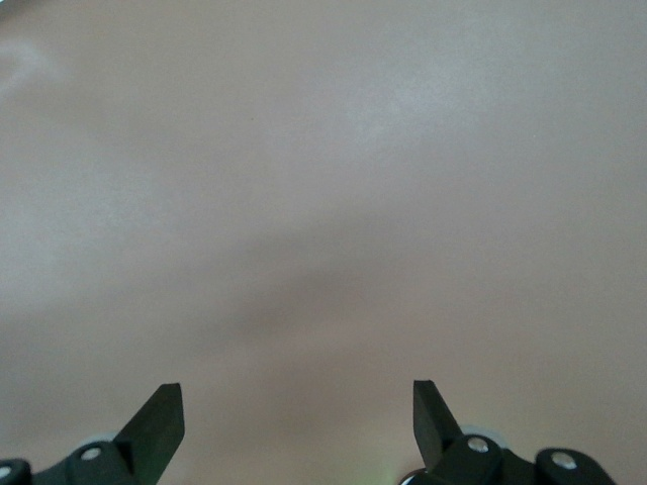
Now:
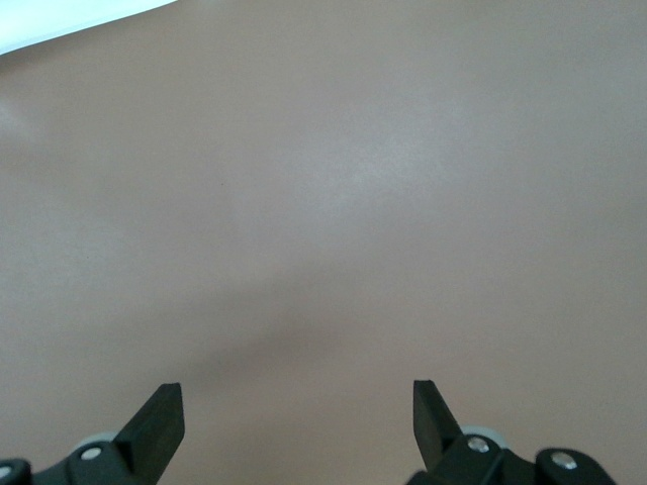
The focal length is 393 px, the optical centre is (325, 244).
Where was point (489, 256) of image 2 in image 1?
[537, 188]
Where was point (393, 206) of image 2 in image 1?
[432, 136]
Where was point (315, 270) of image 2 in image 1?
[350, 206]
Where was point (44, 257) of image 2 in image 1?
[85, 198]
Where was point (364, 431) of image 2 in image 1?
[399, 366]
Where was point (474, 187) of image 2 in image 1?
[523, 112]
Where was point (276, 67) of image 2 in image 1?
out of view
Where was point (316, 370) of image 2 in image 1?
[352, 307]
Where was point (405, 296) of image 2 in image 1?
[444, 232]
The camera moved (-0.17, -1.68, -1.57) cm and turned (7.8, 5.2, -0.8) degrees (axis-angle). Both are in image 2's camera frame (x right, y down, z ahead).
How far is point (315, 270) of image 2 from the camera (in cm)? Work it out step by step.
Same point in image 1: (350, 206)
Lens distortion: small
Corrected for the turn = (350, 206) rotated by (-7.8, -5.2, 0.8) degrees = (314, 260)
Parallax in y = 260 - 270 = -10 px
Pixels from centre = 260 - 244 = 16 px
Depth = (focal length · move down - pixels from centre · move ahead) / parallax = (393 · (-1.68) - 16 · (-1.57)) / (-10) = (-660.24 - (-25.12)) / (-10) = -635.12 / (-10) = 63.5 cm
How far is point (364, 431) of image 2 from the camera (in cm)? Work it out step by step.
Same point in image 1: (399, 366)
Lens distortion: small
Corrected for the turn = (399, 366) rotated by (-7.8, -5.2, 0.8) degrees = (363, 426)
Parallax in y = 426 - 431 = -5 px, too small to triangulate
Estimated depth ≈ 64.9 cm
